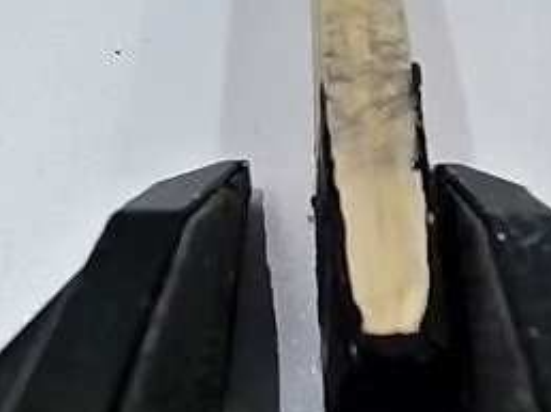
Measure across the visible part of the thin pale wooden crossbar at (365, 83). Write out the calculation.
Physical span: about 1.4 cm
Edge pixels: (317, 87), (419, 79)
Apparent span = sqrt((419 - 317)^2 + (87 - 79)^2) = 102 px
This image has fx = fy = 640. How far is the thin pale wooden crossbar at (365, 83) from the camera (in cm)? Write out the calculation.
Distance from the camera = focal length * physical span / apparent span = 640 * 1.4 / 102 = 8.8 cm
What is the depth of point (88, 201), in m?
0.109
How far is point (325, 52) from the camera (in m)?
0.090
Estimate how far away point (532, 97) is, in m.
0.123
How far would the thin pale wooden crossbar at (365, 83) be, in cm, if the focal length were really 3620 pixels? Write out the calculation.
Distance from the camera = focal length * physical span / apparent span = 3620 * 1.4 / 102 = 49.7 cm
